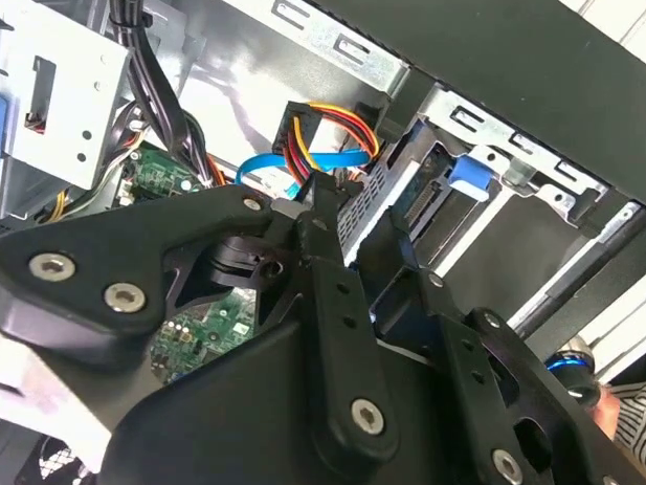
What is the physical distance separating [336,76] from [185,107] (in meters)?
0.115

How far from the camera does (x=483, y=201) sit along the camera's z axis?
169mm

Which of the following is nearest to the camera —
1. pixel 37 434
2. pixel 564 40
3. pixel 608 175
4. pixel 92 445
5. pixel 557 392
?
pixel 92 445

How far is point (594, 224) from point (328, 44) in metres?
0.126

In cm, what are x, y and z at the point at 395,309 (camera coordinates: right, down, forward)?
(2.0, 1.9, 11.8)

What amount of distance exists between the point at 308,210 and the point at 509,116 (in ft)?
0.249

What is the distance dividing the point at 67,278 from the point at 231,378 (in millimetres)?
30

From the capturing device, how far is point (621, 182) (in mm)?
150

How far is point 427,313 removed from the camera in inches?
4.16

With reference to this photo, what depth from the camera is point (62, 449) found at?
13.03 inches

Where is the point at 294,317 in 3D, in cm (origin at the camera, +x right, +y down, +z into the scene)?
(-0.6, 1.6, 8.9)

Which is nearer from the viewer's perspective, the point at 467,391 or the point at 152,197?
the point at 467,391

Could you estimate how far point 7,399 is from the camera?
7.0 cm

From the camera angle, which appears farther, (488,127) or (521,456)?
(488,127)

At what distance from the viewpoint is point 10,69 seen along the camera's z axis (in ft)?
0.475

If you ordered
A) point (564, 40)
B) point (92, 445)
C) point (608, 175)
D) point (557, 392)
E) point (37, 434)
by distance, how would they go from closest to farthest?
1. point (92, 445)
2. point (557, 392)
3. point (564, 40)
4. point (608, 175)
5. point (37, 434)

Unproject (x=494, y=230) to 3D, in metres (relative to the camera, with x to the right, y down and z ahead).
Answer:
(0.112, -0.008, 0.270)

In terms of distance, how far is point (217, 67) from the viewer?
29.5cm

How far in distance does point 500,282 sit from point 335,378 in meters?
0.193

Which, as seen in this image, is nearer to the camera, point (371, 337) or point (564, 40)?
point (371, 337)

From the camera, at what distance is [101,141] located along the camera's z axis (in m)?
0.157

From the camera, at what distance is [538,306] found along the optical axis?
18.9 cm

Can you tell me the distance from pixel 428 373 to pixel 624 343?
0.453 meters
